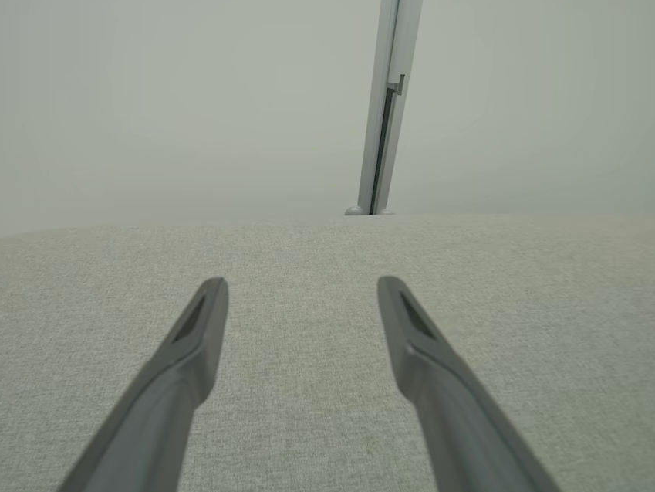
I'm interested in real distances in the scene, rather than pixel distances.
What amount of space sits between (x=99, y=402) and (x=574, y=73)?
91.2cm

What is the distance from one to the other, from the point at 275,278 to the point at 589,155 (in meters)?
0.81

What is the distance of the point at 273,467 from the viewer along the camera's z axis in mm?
198

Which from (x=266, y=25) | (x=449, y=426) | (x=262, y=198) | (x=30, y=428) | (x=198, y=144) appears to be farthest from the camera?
(x=262, y=198)

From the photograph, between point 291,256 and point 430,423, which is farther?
point 291,256

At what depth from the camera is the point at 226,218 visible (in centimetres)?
78.9

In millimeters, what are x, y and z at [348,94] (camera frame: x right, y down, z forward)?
(39, -282, 714)

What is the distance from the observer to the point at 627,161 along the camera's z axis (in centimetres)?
85.0

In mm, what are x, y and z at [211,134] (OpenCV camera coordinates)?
(-218, -209, 708)

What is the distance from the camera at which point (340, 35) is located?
0.66 meters

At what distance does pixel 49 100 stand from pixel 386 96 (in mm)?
602

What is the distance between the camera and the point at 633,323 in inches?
12.77

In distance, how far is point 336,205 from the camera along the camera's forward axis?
0.82 m

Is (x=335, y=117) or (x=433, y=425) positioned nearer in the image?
(x=433, y=425)

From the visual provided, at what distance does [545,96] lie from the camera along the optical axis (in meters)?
0.75

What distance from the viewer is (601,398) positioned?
252 millimetres

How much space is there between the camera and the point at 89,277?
33.8cm

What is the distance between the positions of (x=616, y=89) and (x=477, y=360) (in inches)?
31.09

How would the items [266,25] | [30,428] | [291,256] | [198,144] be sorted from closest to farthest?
[30,428] → [291,256] → [266,25] → [198,144]

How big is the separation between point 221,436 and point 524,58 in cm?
80.2

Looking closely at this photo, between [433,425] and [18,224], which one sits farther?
[18,224]

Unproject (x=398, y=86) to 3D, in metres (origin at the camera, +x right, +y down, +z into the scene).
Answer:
(0.132, -0.296, 0.712)

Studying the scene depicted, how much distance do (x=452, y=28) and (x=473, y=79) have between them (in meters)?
0.10
